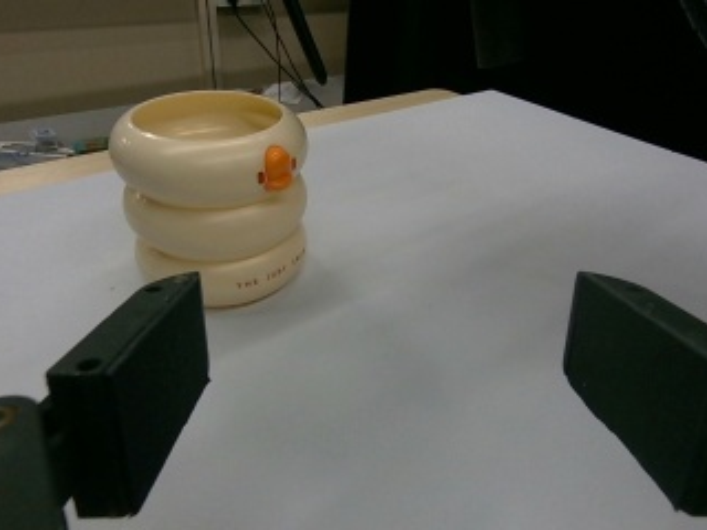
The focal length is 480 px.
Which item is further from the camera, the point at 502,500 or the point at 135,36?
the point at 135,36

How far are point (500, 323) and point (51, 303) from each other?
0.266m

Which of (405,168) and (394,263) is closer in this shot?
(394,263)

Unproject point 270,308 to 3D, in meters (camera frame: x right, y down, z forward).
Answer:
(-0.050, 0.026, 0.287)

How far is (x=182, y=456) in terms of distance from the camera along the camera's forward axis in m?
0.206

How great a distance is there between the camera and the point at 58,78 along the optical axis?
1402 millimetres

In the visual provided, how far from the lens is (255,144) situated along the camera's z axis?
236 mm

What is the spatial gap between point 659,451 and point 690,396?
12mm

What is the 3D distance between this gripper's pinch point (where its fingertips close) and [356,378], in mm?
144

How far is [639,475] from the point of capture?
0.214 metres

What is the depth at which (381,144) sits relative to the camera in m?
0.508

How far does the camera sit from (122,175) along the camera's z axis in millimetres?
246

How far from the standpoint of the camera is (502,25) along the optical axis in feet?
0.787

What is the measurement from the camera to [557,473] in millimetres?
212

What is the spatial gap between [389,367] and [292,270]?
0.086 metres

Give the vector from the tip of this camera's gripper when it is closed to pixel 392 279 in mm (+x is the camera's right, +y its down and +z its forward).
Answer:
(17, 2, 205)

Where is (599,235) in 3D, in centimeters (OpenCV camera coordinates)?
(20.0, -2.4, 39.0)

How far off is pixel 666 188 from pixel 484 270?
270 millimetres

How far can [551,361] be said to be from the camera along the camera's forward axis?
0.879 ft

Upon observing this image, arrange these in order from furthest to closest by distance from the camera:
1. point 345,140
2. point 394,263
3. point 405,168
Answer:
1. point 345,140
2. point 405,168
3. point 394,263

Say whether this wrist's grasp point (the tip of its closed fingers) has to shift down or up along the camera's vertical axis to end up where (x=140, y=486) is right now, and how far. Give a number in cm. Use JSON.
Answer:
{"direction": "down", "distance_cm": 2.4}

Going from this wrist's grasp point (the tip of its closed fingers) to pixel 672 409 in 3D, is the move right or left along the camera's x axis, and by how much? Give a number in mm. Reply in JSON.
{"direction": "right", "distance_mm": 41}

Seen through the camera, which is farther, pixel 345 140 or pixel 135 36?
pixel 135 36

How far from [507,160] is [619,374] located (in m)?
0.450

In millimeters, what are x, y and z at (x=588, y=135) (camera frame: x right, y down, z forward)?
(289, -159, 589)

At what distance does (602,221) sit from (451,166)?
14.6cm

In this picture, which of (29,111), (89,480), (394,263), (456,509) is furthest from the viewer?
(29,111)
